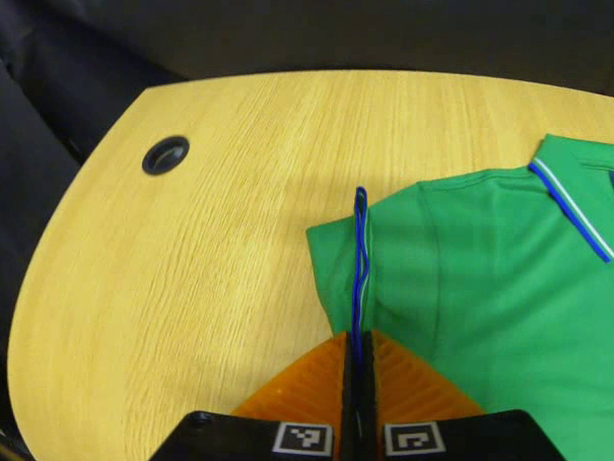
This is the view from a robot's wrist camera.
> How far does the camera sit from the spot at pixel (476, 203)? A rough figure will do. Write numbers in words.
Nineteen centimetres.
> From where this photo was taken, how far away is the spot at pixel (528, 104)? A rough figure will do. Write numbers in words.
Twenty-two centimetres.
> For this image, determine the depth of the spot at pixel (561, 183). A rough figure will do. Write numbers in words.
Seventeen centimetres.
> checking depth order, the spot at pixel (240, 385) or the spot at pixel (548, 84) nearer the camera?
The spot at pixel (240, 385).
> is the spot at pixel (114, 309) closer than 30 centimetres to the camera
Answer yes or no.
Yes.
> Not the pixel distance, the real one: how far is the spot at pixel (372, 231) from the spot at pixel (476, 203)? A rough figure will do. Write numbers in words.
Seven centimetres.
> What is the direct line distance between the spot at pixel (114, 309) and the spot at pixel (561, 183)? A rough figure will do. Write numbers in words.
Thirty-four centimetres.
